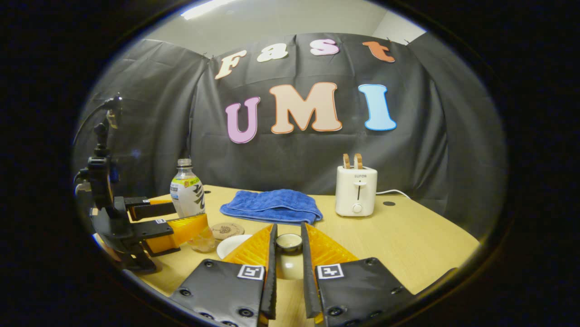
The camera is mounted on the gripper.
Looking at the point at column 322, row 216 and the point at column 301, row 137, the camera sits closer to the point at column 322, row 216.
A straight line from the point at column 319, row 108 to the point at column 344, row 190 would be 535 mm long.
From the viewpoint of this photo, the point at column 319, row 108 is 721 mm away.
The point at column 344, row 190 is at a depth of 426 mm.
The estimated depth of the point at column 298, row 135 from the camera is 775 mm.
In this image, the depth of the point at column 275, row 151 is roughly 824 mm.
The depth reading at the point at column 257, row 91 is 823 mm.
